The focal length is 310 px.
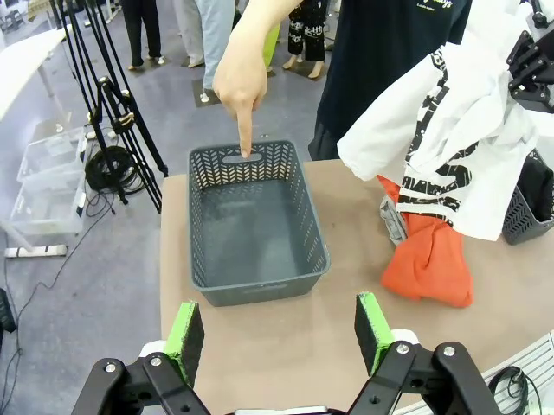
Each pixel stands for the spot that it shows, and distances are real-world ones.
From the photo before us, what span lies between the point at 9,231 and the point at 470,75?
194.9 cm

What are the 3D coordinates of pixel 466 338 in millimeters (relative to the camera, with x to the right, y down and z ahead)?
(400, 274, 534)

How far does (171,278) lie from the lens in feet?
1.94

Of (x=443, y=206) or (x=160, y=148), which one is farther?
(x=160, y=148)

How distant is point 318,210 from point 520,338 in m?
0.59

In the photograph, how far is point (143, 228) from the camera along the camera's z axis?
5.345 ft

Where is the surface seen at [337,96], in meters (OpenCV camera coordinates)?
(0.175, -0.323, 0.851)

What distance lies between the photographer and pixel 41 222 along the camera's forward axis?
144.5 centimetres

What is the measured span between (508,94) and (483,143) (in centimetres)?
8.6

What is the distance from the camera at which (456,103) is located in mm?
313

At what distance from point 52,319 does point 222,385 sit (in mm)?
1383

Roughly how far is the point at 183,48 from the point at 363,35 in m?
2.64

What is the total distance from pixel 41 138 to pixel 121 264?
1.55 metres

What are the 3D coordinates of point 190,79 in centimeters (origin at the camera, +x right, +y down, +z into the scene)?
(-73.8, -110.6, 244.5)

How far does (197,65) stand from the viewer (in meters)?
2.56

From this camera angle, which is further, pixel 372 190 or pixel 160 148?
pixel 160 148

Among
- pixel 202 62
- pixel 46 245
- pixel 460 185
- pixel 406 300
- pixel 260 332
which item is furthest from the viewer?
pixel 202 62

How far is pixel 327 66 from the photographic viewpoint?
2.62m

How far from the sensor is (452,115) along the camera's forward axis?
32.0 cm

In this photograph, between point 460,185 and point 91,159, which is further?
point 91,159

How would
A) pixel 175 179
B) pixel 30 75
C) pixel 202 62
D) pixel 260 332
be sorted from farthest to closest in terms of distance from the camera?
pixel 202 62
pixel 30 75
pixel 175 179
pixel 260 332

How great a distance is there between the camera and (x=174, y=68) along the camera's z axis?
8.335ft

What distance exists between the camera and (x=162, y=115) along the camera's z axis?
2170mm
